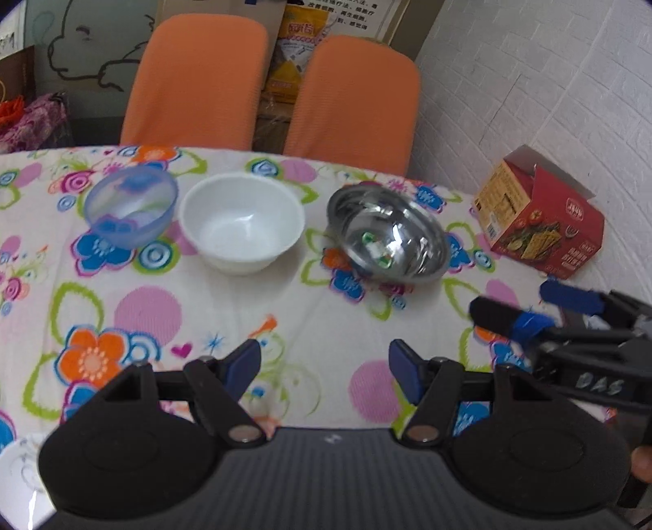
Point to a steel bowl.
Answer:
(387, 235)

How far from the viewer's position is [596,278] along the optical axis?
16.84 inches

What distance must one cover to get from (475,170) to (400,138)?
24.5cm

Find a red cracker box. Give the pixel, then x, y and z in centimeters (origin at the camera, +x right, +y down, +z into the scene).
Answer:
[538, 216], at (30.0, -8.1, 37.4)

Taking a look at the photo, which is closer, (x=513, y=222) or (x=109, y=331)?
(x=109, y=331)

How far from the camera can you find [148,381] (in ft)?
0.244

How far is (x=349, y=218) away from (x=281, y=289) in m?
0.109

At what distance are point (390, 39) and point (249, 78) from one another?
29.73 inches

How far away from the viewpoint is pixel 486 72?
0.684 meters

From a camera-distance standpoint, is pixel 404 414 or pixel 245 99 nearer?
pixel 404 414

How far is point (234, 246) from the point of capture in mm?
292

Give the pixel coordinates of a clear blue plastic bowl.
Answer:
(131, 206)

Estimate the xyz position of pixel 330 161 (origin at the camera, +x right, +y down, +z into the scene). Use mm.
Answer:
(-18, -319, 845)

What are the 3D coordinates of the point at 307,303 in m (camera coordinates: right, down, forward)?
(-0.027, 0.030, 0.279)

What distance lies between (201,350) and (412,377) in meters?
0.175

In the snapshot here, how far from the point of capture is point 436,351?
0.290 m

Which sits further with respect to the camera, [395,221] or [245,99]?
[245,99]

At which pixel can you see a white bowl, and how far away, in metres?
[243,222], 0.311 metres

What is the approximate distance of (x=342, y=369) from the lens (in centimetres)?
24.9

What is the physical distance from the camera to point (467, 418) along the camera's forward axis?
251 millimetres

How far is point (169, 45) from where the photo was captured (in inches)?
20.48
